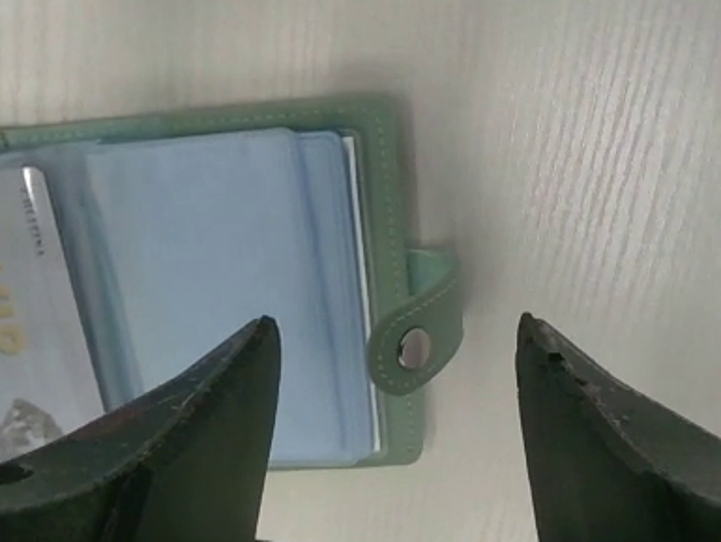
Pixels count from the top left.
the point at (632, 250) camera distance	19 cm
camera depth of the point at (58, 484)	7 cm
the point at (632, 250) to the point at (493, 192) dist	4 cm
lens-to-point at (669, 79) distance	17 cm
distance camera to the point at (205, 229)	20 cm
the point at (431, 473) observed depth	22 cm
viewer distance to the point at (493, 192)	19 cm
